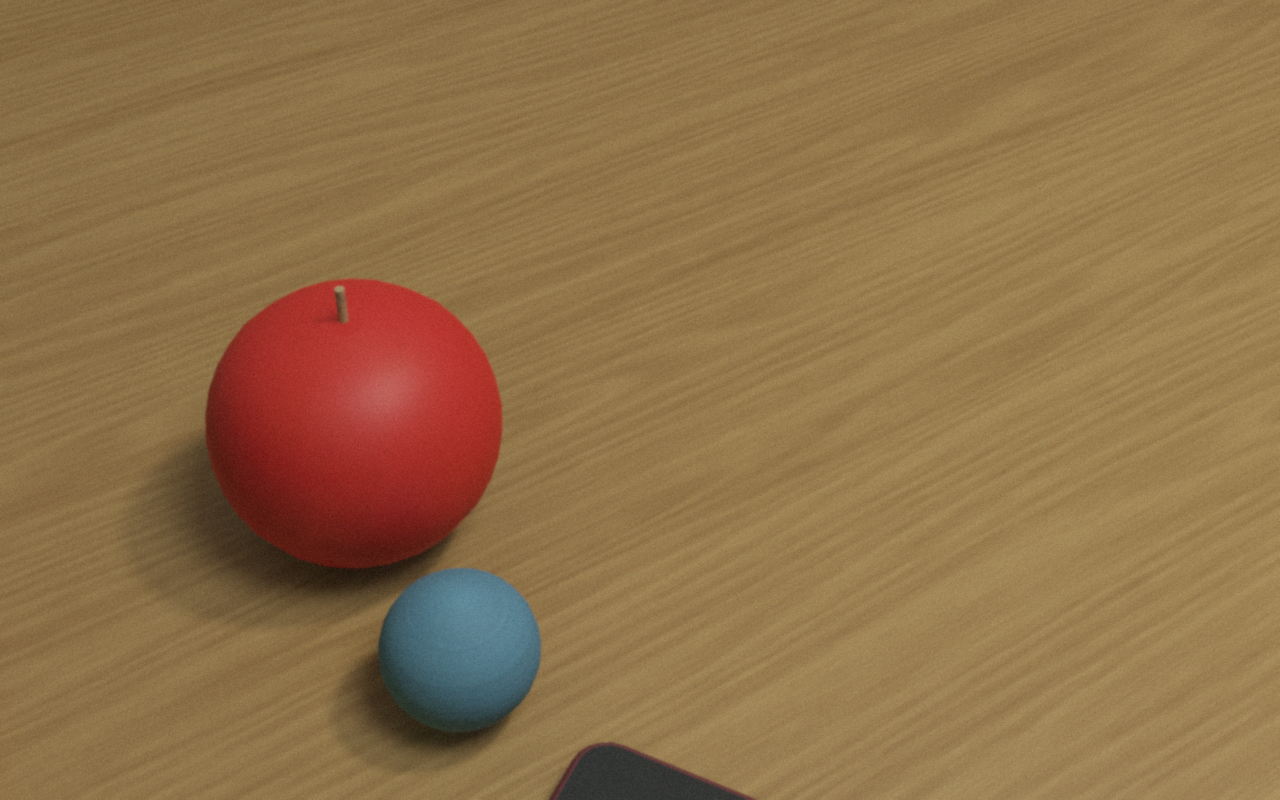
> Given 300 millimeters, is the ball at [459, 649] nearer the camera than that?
no
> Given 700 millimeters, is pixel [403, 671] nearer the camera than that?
yes
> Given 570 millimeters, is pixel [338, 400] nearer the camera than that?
yes
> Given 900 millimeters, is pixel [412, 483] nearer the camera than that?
yes
